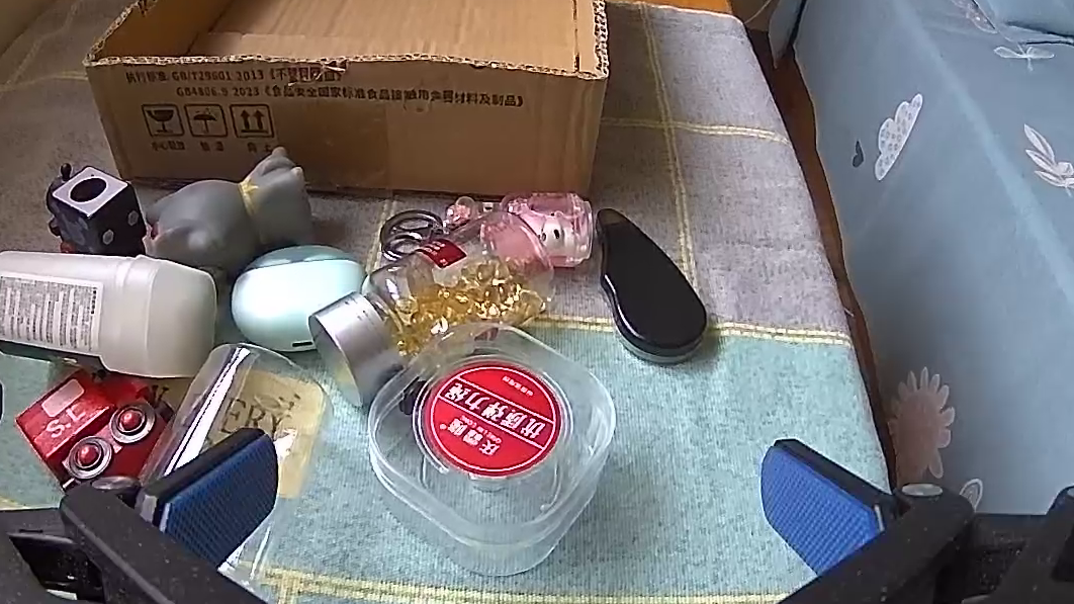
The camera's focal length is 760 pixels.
**Question:** Is the red label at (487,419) more than 10 centimetres wide? Yes or no?
**Answer:** no

**Question:** In camera terms, the target is the red label at (487,419): what left/right, up/down and forward/back move should the cardboard box at (437,99) make to get there?
**Answer:** 2.7 centimetres to the right / 12.5 centimetres down / 8.6 centimetres back

